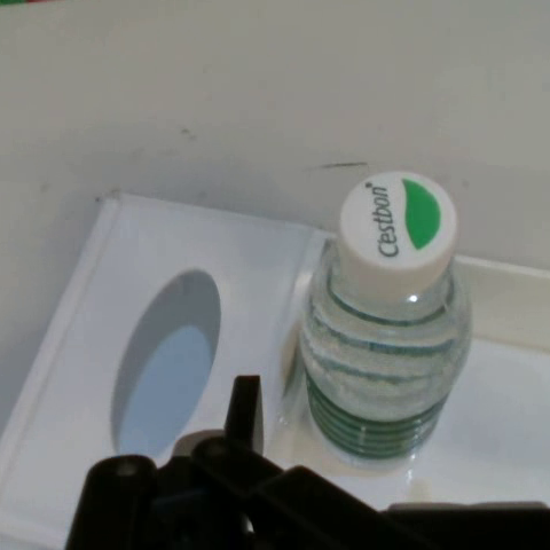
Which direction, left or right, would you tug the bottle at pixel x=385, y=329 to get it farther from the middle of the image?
Right
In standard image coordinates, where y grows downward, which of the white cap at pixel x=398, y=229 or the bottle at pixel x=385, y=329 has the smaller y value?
The white cap
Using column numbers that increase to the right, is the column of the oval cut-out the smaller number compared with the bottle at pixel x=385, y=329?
Yes
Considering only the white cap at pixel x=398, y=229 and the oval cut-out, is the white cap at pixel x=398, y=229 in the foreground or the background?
The foreground
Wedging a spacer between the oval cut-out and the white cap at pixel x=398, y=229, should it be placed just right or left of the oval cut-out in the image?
Right
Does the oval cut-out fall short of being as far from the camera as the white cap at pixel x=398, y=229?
No
